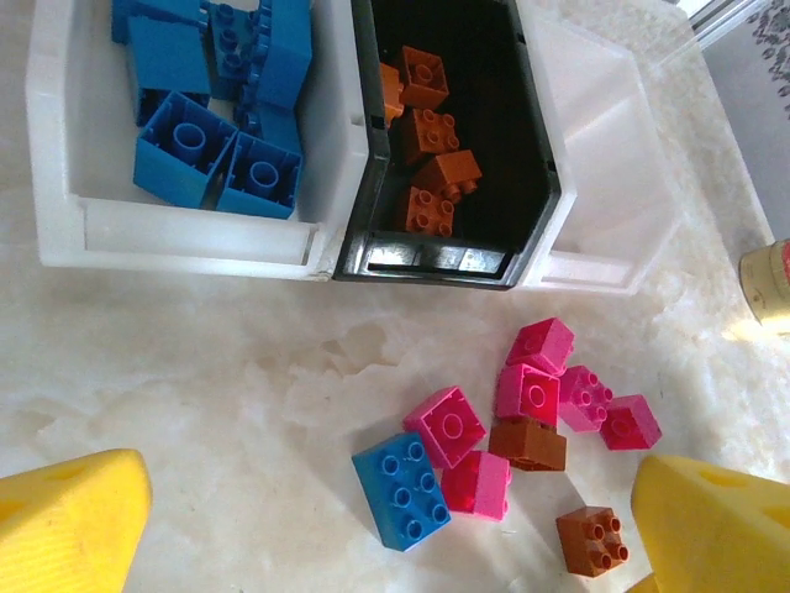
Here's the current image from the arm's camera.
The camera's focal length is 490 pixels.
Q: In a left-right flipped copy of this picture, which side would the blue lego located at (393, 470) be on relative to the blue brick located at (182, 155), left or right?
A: left
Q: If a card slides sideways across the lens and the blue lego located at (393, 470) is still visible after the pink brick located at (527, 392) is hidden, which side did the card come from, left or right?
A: right
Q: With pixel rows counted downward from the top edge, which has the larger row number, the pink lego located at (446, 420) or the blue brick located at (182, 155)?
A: the pink lego
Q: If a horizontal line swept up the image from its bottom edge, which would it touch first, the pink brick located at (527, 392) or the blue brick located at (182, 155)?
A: the pink brick
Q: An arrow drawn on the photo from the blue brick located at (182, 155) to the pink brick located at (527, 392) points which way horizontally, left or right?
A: right
